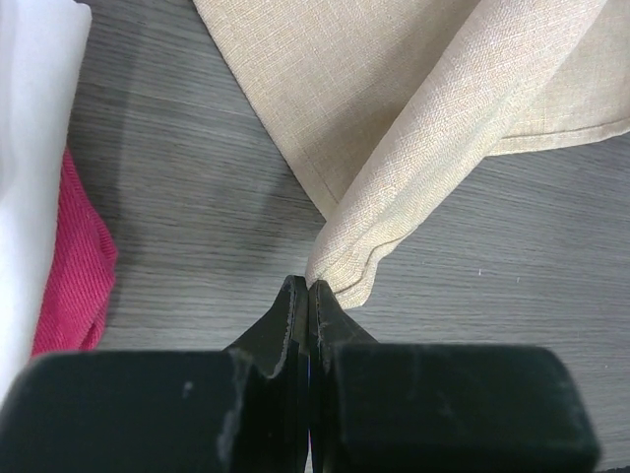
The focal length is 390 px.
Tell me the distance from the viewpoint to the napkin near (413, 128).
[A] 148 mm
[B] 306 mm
[A] 148 mm

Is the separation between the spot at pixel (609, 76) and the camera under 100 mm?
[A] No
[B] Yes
[A] No

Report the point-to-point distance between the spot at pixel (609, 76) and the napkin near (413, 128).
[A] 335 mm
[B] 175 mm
[B] 175 mm

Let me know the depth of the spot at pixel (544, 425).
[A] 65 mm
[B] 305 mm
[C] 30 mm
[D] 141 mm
[C] 30 mm

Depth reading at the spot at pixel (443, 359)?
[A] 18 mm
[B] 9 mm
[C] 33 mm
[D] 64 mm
[C] 33 mm

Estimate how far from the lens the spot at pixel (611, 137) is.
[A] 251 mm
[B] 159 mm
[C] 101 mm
[A] 251 mm

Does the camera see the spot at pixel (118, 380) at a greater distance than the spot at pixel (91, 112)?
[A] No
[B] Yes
[A] No

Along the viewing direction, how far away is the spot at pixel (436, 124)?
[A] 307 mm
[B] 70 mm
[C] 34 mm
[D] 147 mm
[D] 147 mm

